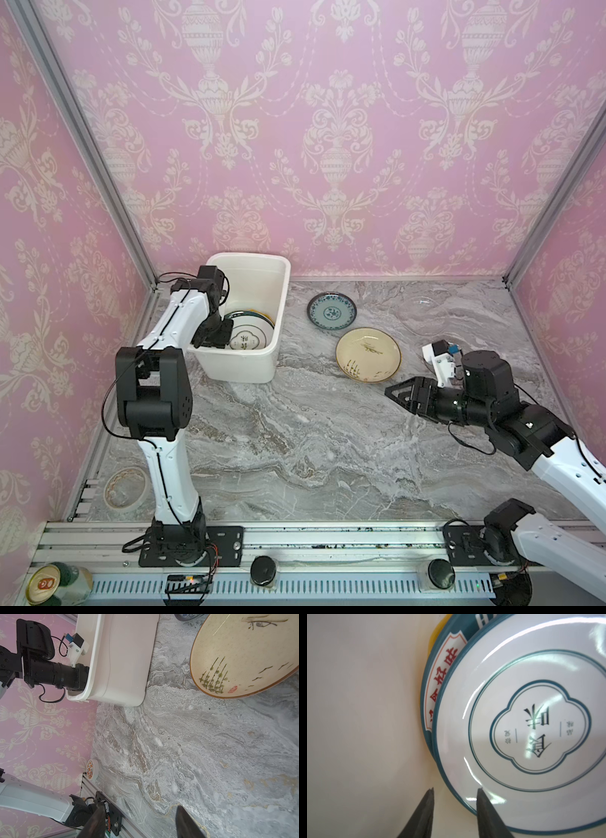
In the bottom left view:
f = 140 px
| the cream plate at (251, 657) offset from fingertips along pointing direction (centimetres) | 20 |
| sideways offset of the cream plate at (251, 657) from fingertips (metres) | 0.18 right |
